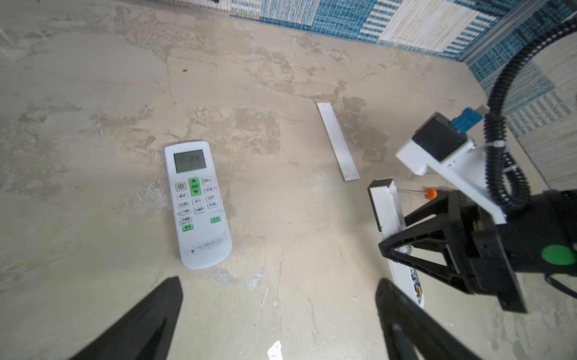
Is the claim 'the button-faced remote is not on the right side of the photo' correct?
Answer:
yes
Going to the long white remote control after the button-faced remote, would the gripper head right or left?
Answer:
right
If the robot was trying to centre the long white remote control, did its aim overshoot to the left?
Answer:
yes
